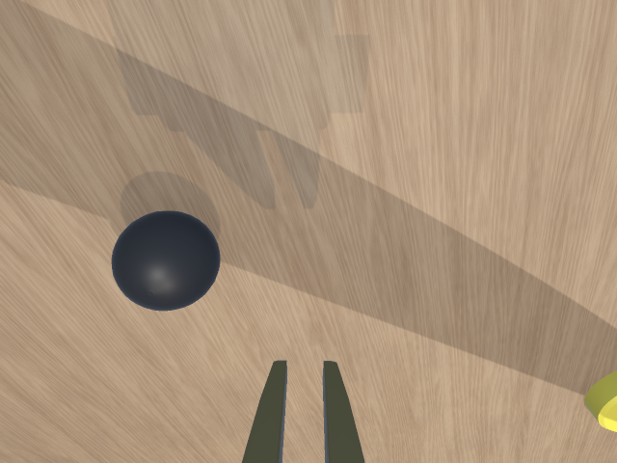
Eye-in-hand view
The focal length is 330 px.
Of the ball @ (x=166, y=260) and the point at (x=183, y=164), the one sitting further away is the point at (x=183, y=164).
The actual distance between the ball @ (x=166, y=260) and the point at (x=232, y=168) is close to 64 mm.
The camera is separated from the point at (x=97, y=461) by 359 mm.
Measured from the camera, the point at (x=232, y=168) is 189 mm away.
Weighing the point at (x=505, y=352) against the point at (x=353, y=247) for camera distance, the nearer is the point at (x=353, y=247).
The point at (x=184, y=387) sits 295 mm from the camera.
